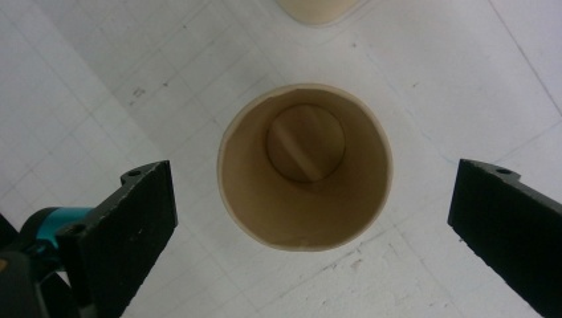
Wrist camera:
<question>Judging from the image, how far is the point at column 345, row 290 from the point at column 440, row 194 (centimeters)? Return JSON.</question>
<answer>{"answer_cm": 9.8}</answer>
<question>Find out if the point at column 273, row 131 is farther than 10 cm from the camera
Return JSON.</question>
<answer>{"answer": true}</answer>
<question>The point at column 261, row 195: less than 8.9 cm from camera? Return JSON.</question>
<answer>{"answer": false}</answer>
